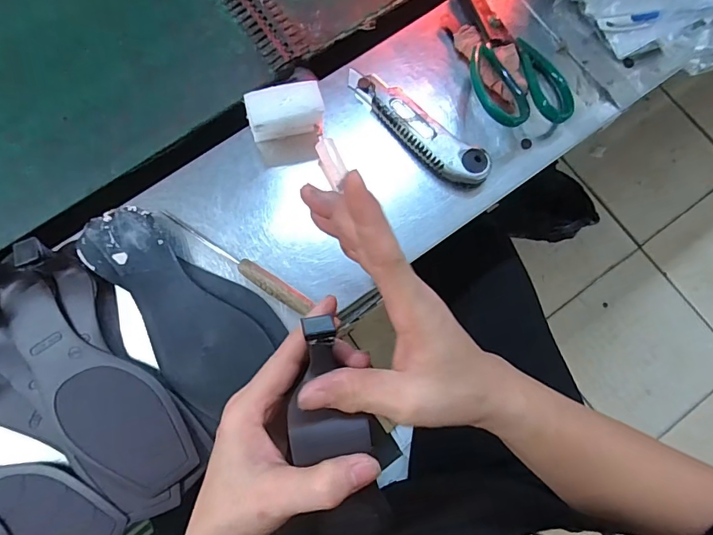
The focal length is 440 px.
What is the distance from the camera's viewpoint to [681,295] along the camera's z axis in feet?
4.102

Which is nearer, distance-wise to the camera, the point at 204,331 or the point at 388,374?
the point at 388,374

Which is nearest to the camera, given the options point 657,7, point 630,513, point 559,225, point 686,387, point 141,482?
point 630,513

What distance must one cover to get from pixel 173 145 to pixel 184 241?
11.3 cm

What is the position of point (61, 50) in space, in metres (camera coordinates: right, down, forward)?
(-0.313, -0.231, 0.474)

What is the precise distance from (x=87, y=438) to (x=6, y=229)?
0.706 feet

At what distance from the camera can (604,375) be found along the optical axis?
1193 mm

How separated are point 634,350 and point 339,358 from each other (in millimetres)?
1218

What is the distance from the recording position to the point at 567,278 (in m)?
1.251

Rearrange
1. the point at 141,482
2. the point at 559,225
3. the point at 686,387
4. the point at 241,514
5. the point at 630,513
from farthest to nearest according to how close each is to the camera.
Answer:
the point at 686,387, the point at 559,225, the point at 141,482, the point at 630,513, the point at 241,514

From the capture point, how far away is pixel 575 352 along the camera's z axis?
1.227 metres

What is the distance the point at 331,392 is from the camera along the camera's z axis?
0.768 ft

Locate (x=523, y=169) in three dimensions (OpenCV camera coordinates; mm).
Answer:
(159, -93, 421)

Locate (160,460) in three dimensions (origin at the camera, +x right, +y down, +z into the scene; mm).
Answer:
(-154, 152, 350)

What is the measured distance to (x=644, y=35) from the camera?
432 millimetres

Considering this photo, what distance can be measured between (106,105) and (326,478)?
43.0 cm

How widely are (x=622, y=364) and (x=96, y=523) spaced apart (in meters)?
1.256

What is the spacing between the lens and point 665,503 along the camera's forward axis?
0.279 meters

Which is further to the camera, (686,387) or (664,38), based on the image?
(686,387)

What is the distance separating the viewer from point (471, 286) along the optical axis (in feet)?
1.761

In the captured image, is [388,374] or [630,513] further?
[630,513]

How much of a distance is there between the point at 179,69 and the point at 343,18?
0.181 m

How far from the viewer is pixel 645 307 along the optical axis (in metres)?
1.220
